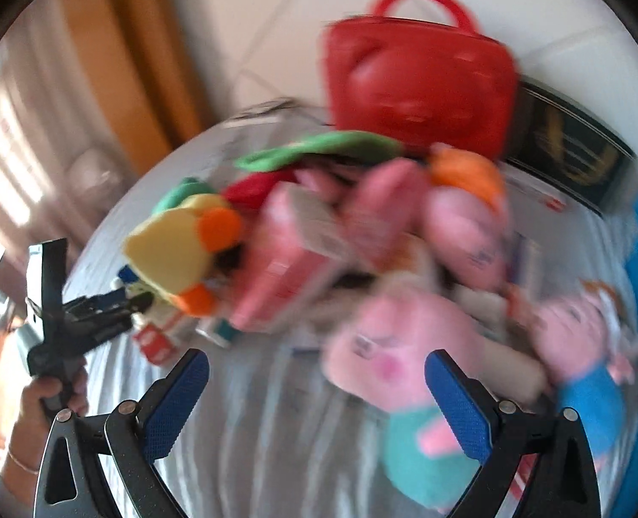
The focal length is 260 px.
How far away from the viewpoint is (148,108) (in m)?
0.526

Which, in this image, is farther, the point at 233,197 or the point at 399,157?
the point at 399,157

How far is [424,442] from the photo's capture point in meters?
0.120

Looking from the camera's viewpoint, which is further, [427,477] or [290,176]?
[290,176]

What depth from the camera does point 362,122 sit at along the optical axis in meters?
0.347

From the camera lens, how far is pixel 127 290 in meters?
0.253

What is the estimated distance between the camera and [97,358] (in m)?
0.249

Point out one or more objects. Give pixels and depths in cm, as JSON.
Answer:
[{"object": "teal dress", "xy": [420, 464], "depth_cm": 11.6}]

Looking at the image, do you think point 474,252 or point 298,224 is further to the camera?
point 474,252

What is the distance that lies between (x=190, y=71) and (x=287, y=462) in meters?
0.823

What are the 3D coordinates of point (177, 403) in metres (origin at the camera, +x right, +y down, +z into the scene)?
(-0.051, 0.051, 0.074)

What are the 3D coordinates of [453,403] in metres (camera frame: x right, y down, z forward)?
(0.050, 0.053, 0.077)

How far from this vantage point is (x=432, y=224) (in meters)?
0.224

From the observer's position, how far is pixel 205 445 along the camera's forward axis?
0.185 meters

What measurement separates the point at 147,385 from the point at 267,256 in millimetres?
216

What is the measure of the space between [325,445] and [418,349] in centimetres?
12.4

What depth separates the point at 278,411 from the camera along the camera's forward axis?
0.205m

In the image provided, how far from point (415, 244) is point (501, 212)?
12.0 cm
